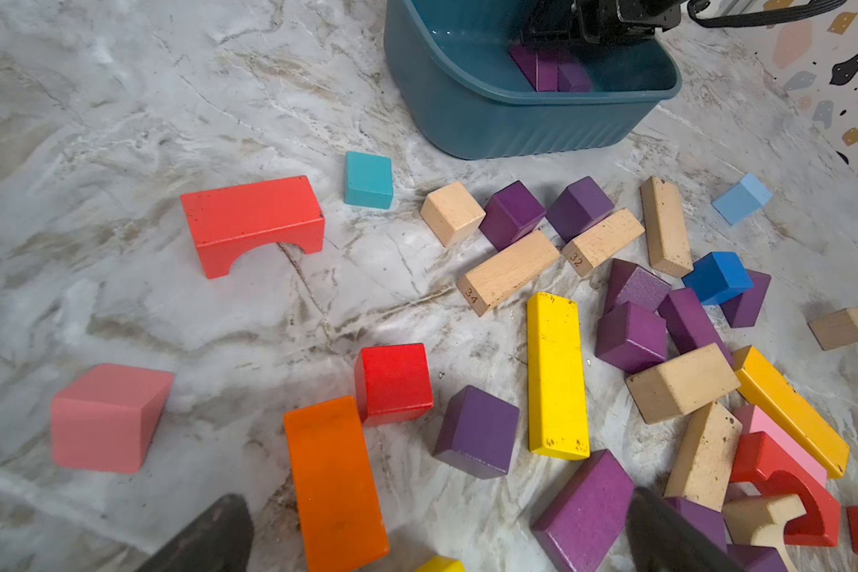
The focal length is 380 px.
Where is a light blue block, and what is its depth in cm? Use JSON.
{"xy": [369, 170], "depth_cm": 23.0}
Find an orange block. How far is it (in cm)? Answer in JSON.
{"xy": [342, 527], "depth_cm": 13.9}
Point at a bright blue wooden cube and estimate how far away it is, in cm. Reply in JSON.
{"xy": [720, 280], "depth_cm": 27.9}
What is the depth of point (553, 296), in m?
0.233
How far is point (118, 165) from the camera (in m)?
0.196
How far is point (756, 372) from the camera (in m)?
0.265
